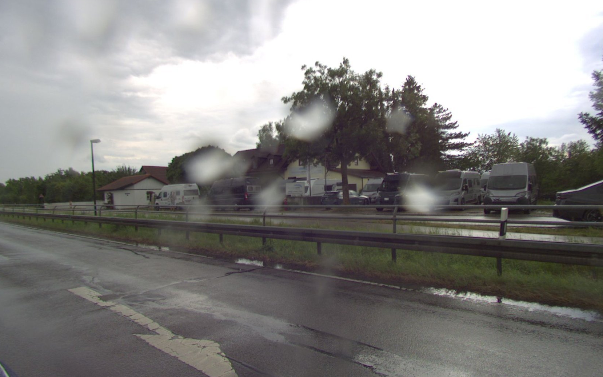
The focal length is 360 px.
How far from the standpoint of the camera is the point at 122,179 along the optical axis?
55.9 m

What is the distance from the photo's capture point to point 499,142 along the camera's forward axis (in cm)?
5947

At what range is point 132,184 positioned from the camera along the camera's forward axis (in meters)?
49.6

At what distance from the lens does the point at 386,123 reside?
23519mm

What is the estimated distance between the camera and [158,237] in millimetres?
13283

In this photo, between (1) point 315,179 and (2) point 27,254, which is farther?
(1) point 315,179

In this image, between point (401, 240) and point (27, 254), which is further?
point (27, 254)

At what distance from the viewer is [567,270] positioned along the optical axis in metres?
6.80

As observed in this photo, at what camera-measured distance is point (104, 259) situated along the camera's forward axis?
9.29m

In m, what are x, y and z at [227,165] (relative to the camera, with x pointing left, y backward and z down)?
(8.38, -40.98, -2.59)

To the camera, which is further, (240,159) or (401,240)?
(240,159)

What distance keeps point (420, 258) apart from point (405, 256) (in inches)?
22.6

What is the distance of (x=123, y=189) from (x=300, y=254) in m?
47.8

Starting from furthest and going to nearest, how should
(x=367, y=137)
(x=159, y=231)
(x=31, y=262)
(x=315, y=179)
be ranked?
(x=315, y=179) → (x=367, y=137) → (x=159, y=231) → (x=31, y=262)

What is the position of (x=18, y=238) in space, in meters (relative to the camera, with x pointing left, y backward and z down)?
(12.15, -15.32, 2.07)

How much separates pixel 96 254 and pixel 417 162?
45885 millimetres

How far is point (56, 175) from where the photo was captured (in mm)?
71695

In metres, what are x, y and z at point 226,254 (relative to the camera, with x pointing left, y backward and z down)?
(2.01, -9.68, 1.72)

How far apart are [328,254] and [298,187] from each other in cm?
2135

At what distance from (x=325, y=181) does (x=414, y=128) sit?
11677 millimetres

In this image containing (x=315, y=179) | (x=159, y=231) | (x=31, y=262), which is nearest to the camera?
(x=31, y=262)

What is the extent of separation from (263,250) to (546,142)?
29.5m

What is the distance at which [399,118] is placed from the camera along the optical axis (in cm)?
2517
